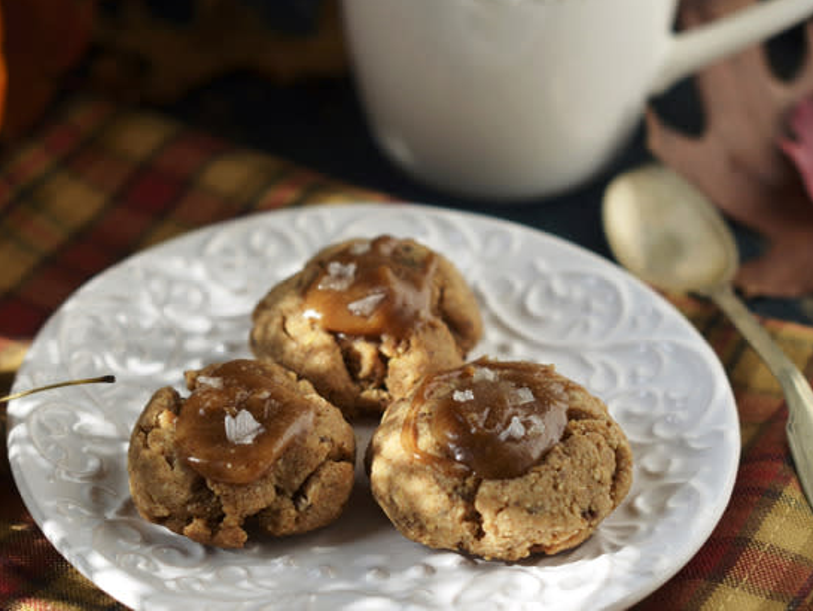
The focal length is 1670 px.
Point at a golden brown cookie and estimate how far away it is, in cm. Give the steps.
Position in the image: (499, 462)
Opposite edges: (365, 462), (630, 462)
Size in the image = 630 − 365 = 265 px
True size ≈ 5.1 cm
Distance from the camera = focal length × true size / size in the image = 1670 × 5.1 / 265 = 32.1 cm
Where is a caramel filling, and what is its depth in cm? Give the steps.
Position in the image: (487, 418)
Opposite edges: (402, 429), (568, 404)
Size in the image = √((568 − 402)² + (429 − 404)²) = 168 px
True size ≈ 3.3 cm
Distance from the camera = focal length × true size / size in the image = 1670 × 3.3 / 168 = 32.8 cm
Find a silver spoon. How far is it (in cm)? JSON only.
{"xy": [706, 270], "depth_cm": 42.1}
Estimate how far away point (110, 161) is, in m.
0.476
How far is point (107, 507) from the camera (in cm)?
34.0
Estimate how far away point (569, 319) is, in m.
0.391
